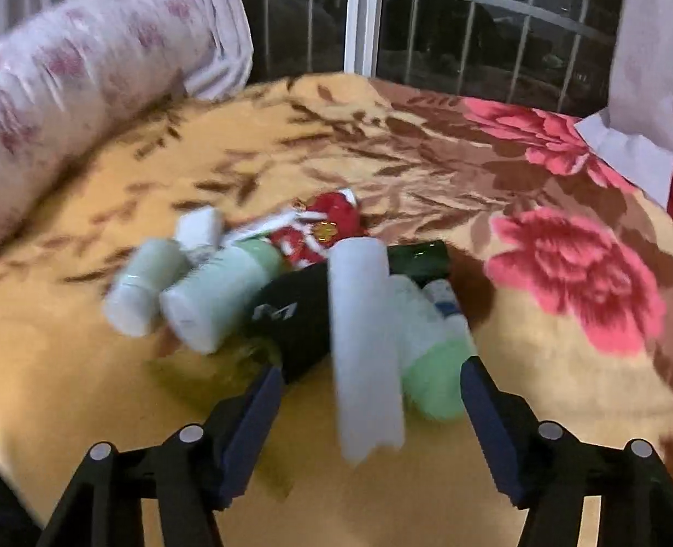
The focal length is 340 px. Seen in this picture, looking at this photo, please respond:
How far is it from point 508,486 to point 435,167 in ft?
1.176

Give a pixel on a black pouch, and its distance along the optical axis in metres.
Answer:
(290, 319), 0.170 metres

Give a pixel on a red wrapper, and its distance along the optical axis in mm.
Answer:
(323,227), 230 mm

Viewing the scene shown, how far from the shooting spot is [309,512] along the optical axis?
11.9 centimetres

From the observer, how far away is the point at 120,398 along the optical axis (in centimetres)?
15.6

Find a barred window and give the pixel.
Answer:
(455, 30)

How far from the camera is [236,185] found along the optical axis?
0.326 m

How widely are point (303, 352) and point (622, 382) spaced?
23.2cm

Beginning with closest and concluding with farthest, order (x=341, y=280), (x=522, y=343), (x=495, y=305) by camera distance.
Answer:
(x=341, y=280), (x=522, y=343), (x=495, y=305)

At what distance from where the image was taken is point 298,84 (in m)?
0.517

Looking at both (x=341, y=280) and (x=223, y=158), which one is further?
(x=223, y=158)

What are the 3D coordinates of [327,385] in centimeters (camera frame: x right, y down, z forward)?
(-0.6, 6.3, 18.2)

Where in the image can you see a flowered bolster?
(39, 122)

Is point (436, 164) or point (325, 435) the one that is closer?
point (325, 435)

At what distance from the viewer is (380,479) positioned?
136mm

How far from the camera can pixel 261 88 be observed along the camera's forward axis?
1.793 feet

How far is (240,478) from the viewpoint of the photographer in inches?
2.76

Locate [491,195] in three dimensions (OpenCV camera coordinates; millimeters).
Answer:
(163, -85, 325)

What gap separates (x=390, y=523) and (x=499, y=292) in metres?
0.186

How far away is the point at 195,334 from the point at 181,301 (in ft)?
0.070

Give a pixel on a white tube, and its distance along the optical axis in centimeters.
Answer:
(368, 341), 15.5 centimeters

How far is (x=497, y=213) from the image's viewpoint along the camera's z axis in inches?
11.94
